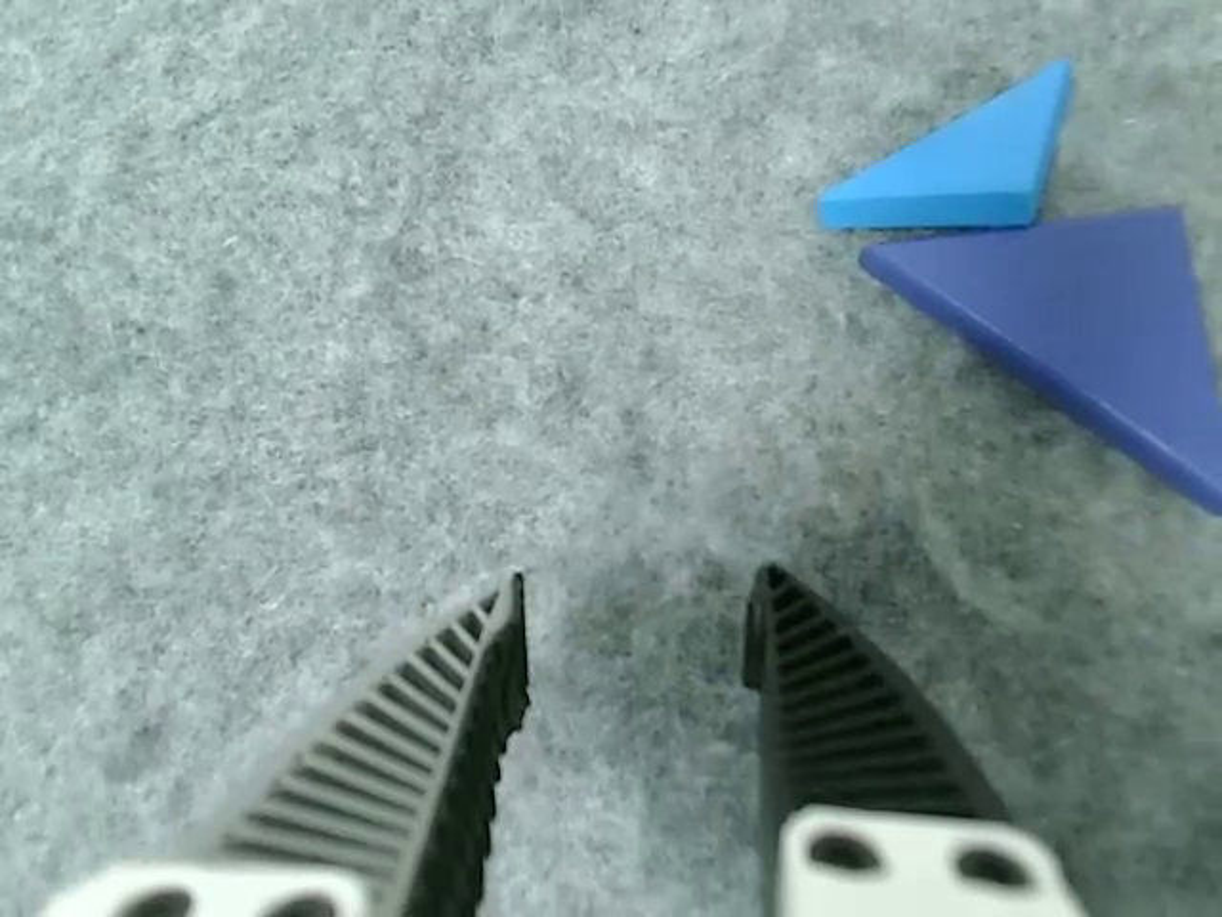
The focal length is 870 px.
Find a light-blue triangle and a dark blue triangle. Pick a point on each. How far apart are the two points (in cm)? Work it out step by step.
Light-blue triangle: at (978, 172), depth ≈ 13.9 cm
Dark blue triangle: at (1083, 304), depth ≈ 13.6 cm
Offset across the image ≈ 2.6 cm
Depth offset = 13.9 - 13.6 = 0.3 cm
Straight-line distance = √(offset across the image² + depth offset²) = √(2.6² + 0.3²) = 2.6 cm
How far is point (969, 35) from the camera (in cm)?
15.2
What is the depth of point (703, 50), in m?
0.159
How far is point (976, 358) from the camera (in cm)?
14.8
